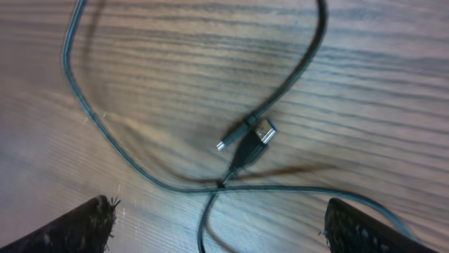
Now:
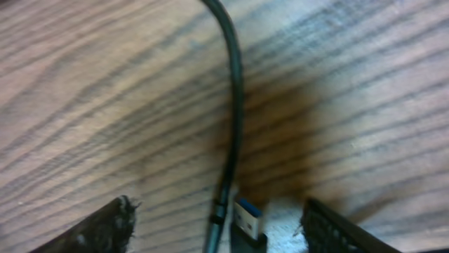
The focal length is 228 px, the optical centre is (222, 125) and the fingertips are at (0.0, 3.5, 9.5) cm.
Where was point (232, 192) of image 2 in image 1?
[263, 114]
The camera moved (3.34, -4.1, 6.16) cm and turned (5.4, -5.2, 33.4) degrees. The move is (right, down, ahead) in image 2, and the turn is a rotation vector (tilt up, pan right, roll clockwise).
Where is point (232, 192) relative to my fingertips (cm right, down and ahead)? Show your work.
Match in image 1: (263, 114)
Lens distortion: small
Without the rotation = (263, 114) rotated by (-5.4, 5.2, -33.4) degrees = (276, 107)
Shift in y = 107 - 192 = -85 px
Pixels from centre = 107 - 125 = -18 px
Depth = (focal length × move down - pixels from centre × move ahead) / shift = (228 × (-4.1) - (-18) × 6.16) / (-85) = (-934.8 - (-110.88)) / (-85) = -823.92 / (-85) = 9.7 cm
Right of the camera = (x - centre x) × depth / focal length = (232 - 222) × 9.7 / 228 = 0.4 cm
Down from the camera = (y - centre y) × depth / focal length = (192 - 125) × 9.7 / 228 = 2.9 cm
From the fingertips = (right, down, depth) - fingertips = (0.4, 2.9, 9.7) - (0.0, 3.5, 9.5) = (0.4, -0.6, 0.2) cm
Between the fingers? yes
